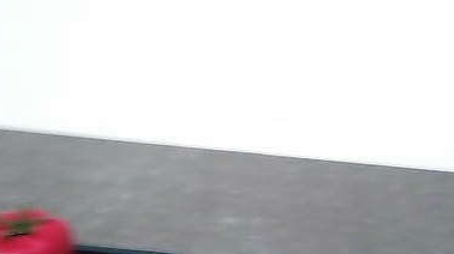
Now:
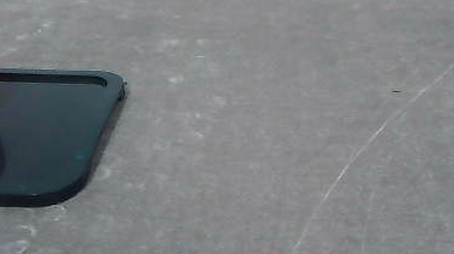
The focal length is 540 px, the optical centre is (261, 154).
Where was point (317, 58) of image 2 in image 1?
[356, 245]
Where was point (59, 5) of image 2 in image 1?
[136, 175]
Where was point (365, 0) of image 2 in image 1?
[403, 182]
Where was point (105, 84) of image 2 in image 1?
out of view
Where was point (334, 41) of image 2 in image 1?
[372, 227]
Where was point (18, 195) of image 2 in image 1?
out of view
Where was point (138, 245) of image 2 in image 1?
out of view
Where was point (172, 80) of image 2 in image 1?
out of view
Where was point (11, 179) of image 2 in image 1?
out of view
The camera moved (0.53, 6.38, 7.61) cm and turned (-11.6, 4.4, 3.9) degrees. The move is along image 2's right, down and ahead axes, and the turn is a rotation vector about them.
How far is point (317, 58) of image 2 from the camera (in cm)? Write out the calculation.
Match in image 1: (356, 245)
Lens distortion: small
With the camera's turn undone = (356, 245) rotated by (11.6, -4.4, -3.9) degrees = (315, 129)
Shift in y = 129 - 58 = 71 px
Pixels from centre = 129 - 154 = -25 px
Depth = (focal length × move down - pixels from centre × move ahead) / shift = (540 × 6.38 - (-25) × 7.61) / 71 = (3445.2 - (-190.25)) / 71 = 3635.45 / 71 = 51.2 cm
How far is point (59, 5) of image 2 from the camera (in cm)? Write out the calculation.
Match in image 1: (136, 175)
Lens distortion: small
With the camera's turn undone = (136, 175) rotated by (11.6, -4.4, -3.9) degrees = (88, 74)
Shift in y = 74 - 5 = 69 px
Pixels from centre = 74 - 154 = -80 px
Depth = (focal length × move down - pixels from centre × move ahead) / shift = (540 × 6.38 - (-80) × 7.61) / 69 = (3445.2 - (-608.8)) / 69 = 4054 / 69 = 58.8 cm
